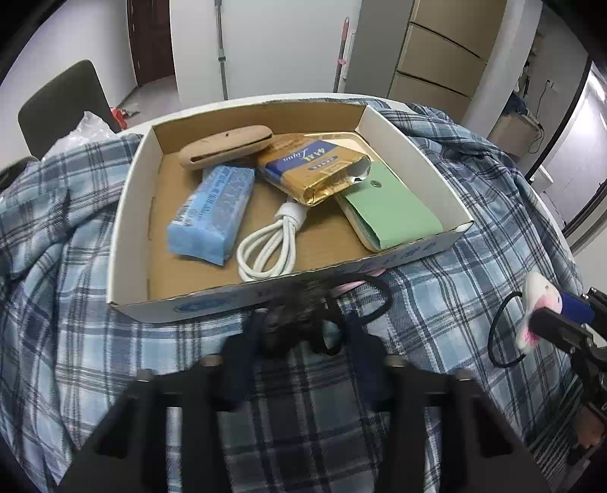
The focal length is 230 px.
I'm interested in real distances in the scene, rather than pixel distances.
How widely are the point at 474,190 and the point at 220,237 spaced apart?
29.8cm

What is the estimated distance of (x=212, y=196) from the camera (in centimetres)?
13.7

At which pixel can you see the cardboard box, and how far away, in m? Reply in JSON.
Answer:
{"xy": [125, 212], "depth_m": 0.115}

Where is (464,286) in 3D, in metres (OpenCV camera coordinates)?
(0.134, 0.026, 0.159)

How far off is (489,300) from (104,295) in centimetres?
31.4

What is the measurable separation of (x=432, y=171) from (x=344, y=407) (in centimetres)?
19.3

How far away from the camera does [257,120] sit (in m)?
0.204

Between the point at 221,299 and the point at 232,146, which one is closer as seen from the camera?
the point at 221,299

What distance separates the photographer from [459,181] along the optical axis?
24.0 cm

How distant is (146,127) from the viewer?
0.242m

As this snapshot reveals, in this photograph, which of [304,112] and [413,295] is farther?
[304,112]

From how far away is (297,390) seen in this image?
0.374ft

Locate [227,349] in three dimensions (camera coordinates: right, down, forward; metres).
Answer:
(-0.031, 0.037, 0.085)

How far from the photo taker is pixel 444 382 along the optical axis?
0.065 meters

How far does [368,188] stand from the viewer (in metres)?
0.169

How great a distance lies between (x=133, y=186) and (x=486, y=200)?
37.2 centimetres

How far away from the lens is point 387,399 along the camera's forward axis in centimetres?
6.4

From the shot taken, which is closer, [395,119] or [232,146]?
[232,146]
